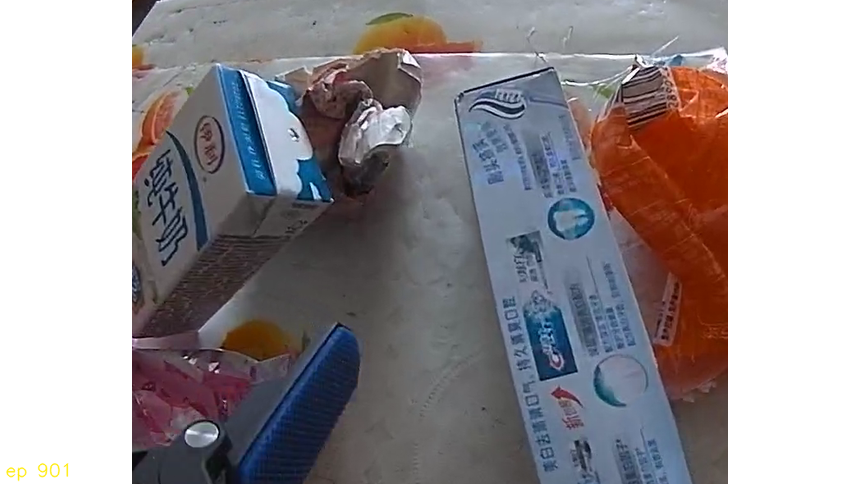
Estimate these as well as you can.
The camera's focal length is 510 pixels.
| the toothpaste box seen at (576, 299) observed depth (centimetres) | 13 |
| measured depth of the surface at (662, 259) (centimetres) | 14 |
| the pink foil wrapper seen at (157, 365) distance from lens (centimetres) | 18 |
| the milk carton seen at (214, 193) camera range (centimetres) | 15 |
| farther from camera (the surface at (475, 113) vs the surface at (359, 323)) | surface at (359, 323) |
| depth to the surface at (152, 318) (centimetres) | 18 |
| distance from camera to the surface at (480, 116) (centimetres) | 16 |
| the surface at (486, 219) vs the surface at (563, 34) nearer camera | surface at (486, 219) |
